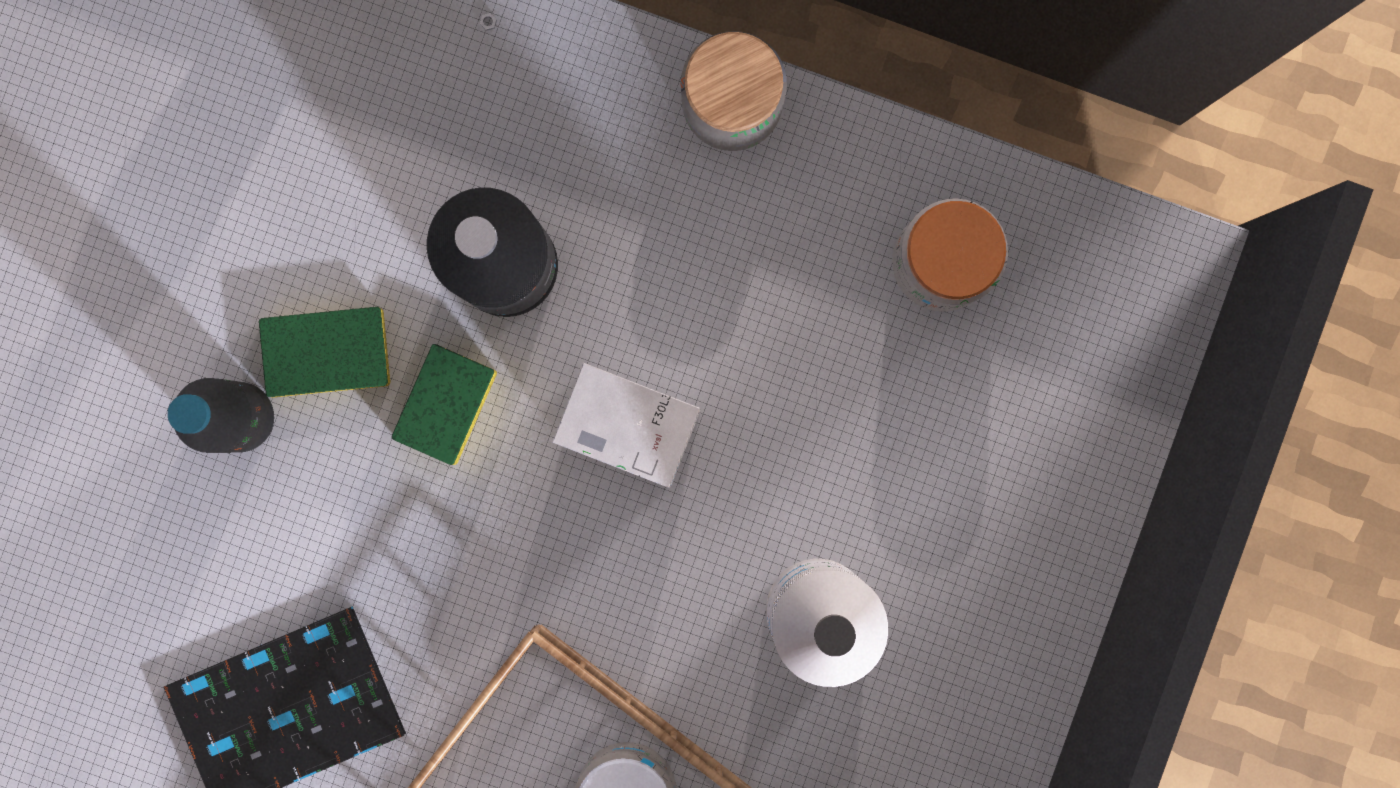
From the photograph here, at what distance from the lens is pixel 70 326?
2297 mm

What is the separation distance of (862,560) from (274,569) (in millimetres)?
498

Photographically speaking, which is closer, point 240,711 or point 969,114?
point 240,711

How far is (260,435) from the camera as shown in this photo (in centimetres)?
225.0

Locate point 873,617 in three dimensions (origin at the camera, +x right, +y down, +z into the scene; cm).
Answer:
(13.1, 16.8, 203.9)

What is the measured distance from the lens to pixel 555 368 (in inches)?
90.39

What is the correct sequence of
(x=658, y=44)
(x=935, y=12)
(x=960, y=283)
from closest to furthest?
(x=960, y=283) → (x=658, y=44) → (x=935, y=12)

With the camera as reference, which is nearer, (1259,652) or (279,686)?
(279,686)

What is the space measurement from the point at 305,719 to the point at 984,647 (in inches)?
22.67

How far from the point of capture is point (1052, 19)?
2.81 meters

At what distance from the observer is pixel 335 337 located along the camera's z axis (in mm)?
2271

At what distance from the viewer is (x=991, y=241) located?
216.0 cm

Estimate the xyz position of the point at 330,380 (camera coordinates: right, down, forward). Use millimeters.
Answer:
(-310, -11, 2271)

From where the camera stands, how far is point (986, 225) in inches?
85.05

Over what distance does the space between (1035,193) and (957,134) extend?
83 millimetres

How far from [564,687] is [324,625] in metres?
0.21

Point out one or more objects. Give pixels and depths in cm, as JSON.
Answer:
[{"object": "bottle", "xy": [492, 252], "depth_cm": 200.5}]

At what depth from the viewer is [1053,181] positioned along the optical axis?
7.541 feet
